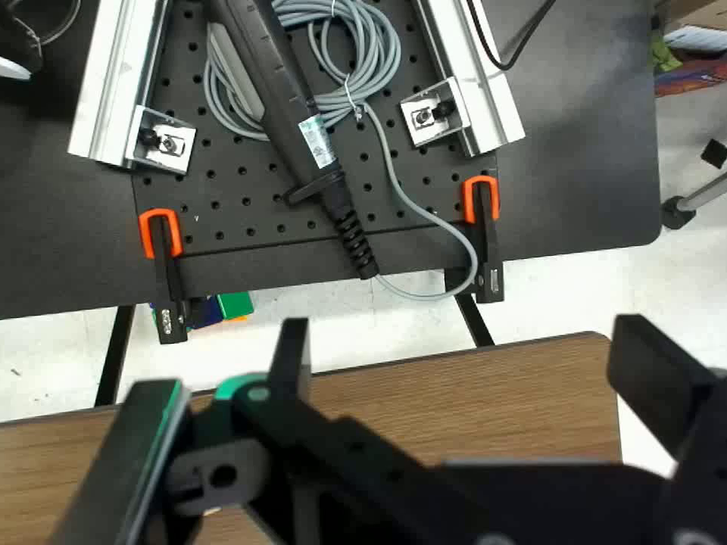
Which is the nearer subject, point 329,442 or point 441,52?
point 329,442

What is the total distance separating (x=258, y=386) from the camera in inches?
4.55

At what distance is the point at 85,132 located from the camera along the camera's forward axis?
0.43 m

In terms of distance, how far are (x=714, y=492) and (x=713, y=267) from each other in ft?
5.08

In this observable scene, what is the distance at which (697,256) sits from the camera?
1380 millimetres

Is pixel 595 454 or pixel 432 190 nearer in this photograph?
pixel 432 190

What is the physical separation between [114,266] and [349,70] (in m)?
0.27

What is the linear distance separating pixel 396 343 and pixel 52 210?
943 mm

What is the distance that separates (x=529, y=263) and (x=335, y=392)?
3.068 feet

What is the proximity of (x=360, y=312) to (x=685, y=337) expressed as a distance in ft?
2.72

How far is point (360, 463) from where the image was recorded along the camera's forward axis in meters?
0.09

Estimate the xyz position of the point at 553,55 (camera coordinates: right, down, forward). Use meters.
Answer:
(0.173, -0.198, 0.505)

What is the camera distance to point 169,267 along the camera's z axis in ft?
1.53

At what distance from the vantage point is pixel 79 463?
0.50 metres

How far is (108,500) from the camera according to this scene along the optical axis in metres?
0.08

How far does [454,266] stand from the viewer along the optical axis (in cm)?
51.2

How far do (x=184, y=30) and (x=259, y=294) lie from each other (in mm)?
853

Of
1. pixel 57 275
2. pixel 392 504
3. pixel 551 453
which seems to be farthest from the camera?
pixel 551 453

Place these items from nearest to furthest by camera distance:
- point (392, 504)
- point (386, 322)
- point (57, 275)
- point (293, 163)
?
point (392, 504) < point (293, 163) < point (57, 275) < point (386, 322)

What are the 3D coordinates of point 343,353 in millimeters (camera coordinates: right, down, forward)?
(-47, 193, 1318)

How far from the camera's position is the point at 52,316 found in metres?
1.24

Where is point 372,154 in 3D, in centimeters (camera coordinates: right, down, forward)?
(0.8, -10.5, 49.4)
